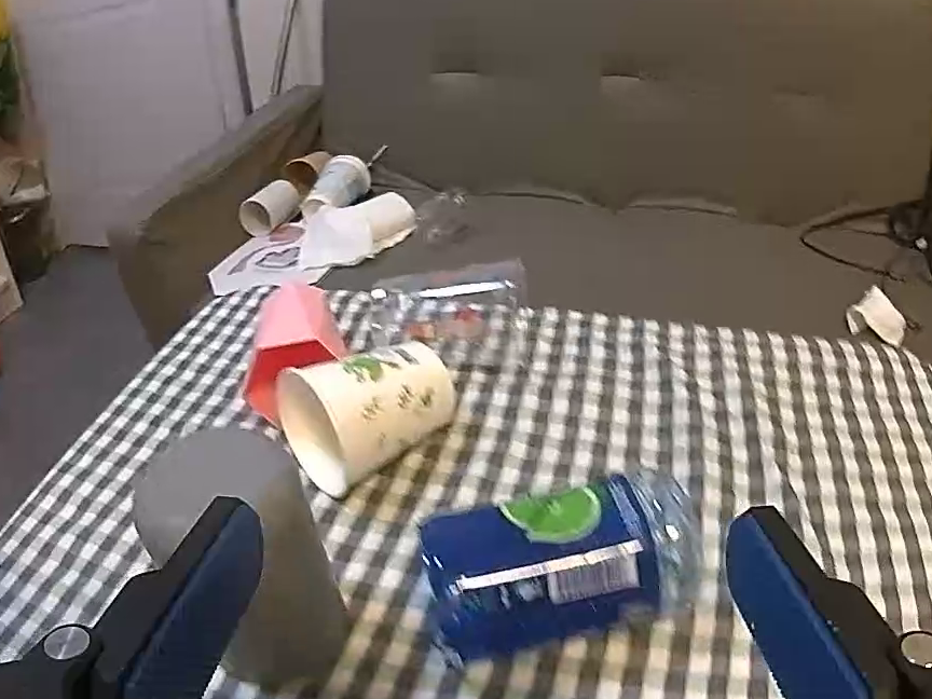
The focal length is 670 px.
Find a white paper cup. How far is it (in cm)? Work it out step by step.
Pixel: (356, 412)
Edges: (355, 355), (381, 466)
Span in pixels = √((381 - 355)² + (466 - 355)²) = 114 px
Actual span ≈ 6.1 cm
Depth = focal length × actual span / span in pixels = 670 × 6.1 / 114 = 35.9 cm
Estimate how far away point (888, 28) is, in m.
0.92
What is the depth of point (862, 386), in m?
0.41
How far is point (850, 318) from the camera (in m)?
0.81
